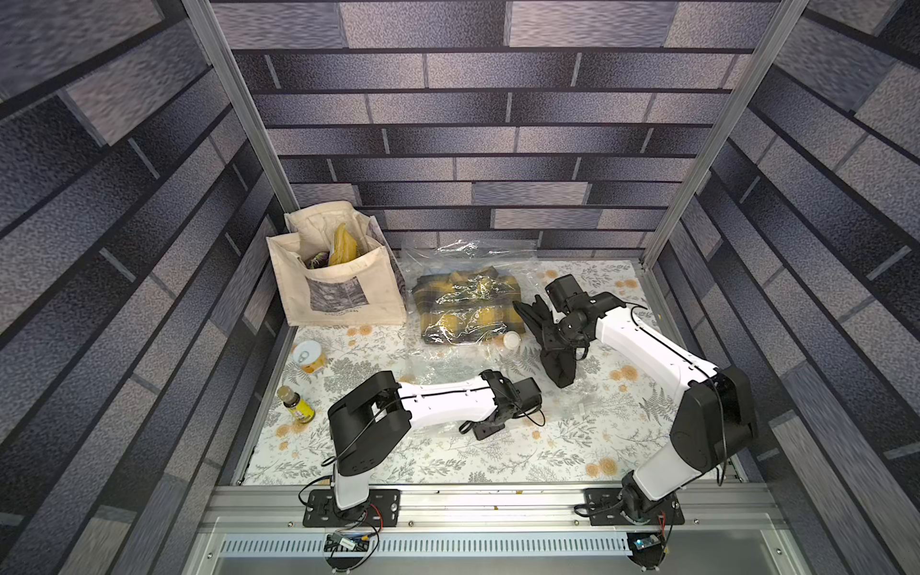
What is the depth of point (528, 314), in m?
0.918
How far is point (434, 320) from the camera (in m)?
1.020
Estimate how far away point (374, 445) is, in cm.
44.8
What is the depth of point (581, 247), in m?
1.240
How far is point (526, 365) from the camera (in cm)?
97.5
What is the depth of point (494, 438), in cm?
85.2
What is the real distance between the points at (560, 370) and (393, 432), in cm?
52.6
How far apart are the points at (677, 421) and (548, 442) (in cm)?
41.9
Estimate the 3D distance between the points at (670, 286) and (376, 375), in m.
1.055
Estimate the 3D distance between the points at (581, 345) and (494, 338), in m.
0.293
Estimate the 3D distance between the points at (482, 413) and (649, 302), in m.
0.809
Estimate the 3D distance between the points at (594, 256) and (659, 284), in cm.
24.0
